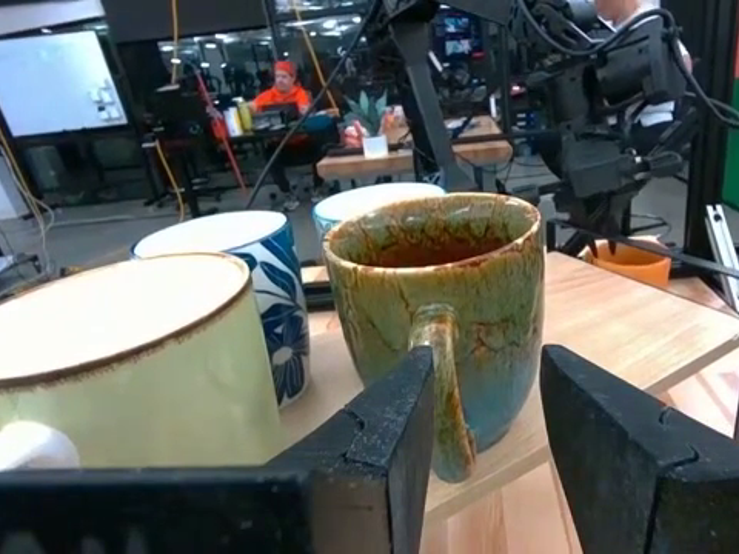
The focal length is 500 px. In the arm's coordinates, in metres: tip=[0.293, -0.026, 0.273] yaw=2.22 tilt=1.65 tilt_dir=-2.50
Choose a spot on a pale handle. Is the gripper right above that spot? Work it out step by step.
Pale handle: pixel (28, 445)
Where the gripper would land: (488, 368)
Error right in the picture ≈ -0.122 m
Error up in the picture ≈ 0.015 m, ignoring height (the point only appears below the landing spot because of the viewpoint)
Picture right, in the arm's axes = (cos(yaw), sin(yaw)) = (cos(2.22), sin(2.22)) = (-0.605, 0.797)
Picture up, in the arm's axes = (-sin(yaw), cos(yaw)) = (-0.797, -0.605)
Move = error right × picture right + error up × picture up = -0.122 × (-0.605, 0.797) + 0.015 × (-0.797, -0.605) = (0.062, -0.106) m
Goal = tip + move = (0.293, -0.026) + (0.062, -0.106) = (0.355, -0.132) m
Distance to move = √(0.062² + (-0.106)²) = 0.123 m
Lined up (within 0.02 m)? 0.123 ≥ 0.02, so no
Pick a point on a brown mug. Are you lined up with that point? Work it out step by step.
Brown mug: pixel (470, 279)
Where the gripper would land: (488, 368)
Error right in the picture ≈ 0.001 m
Error up in the picture ≈ 0.084 m
Picture right, in the arm's axes = (cos(yaw), sin(yaw)) = (cos(2.22), sin(2.22)) = (-0.605, 0.797)
Picture up, in the arm's axes = (-sin(yaw), cos(yaw)) = (-0.797, -0.605)
Move = error right × picture right + error up × picture up = 0.001 × (-0.605, 0.797) + 0.084 × (-0.797, -0.605) = (-0.068, -0.050) m
Goal = tip + move = (0.293, -0.026) + (-0.068, -0.050) = (0.225, -0.076) m
Distance to move = √((-0.068)² + (-0.050)²) = 0.084 m
Lined up (within 0.02 m)? 0.084 ≥ 0.02, so no
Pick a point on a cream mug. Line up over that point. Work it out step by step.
Cream mug: pixel (107, 370)
Where the gripper would land: (488, 368)
Error right in the picture ≈ -0.104 m
Error up in the picture ≈ 0.025 m
Picture right, in the arm's axes = (cos(yaw), sin(yaw)) = (cos(2.22), sin(2.22)) = (-0.605, 0.797)
Picture up, in the arm's axes = (-sin(yaw), cos(yaw)) = (-0.797, -0.605)
Move = error right × picture right + error up × picture up = -0.104 × (-0.605, 0.797) + 0.025 × (-0.797, -0.605) = (0.043, -0.098) m
Goal = tip + move = (0.293, -0.026) + (0.043, -0.098) = (0.336, -0.124) m
Distance to move = √(0.043² + (-0.098)²) = 0.107 m
Lined up to begin with (within 0.02 m)? 0.107 ≥ 0.02, so no
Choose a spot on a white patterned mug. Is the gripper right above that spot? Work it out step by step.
White patterned mug: pixel (250, 236)
Where the gripper would land: (488, 368)
Error right in the picture ≈ -0.111 m
Error up in the picture ≈ 0.158 m
Picture right, in the arm's axes = (cos(yaw), sin(yaw)) = (cos(2.22), sin(2.22)) = (-0.605, 0.797)
Picture up, in the arm's axes = (-sin(yaw), cos(yaw)) = (-0.797, -0.605)
Move = error right × picture right + error up × picture up = -0.111 × (-0.605, 0.797) + 0.158 × (-0.797, -0.605) = (-0.059, -0.184) m
Goal = tip + move = (0.293, -0.026) + (-0.059, -0.184) = (0.234, -0.210) m
Distance to move = √((-0.059)² + (-0.184)²) = 0.193 m
Lined up (within 0.02 m)? 0.193 ≥ 0.02, so no
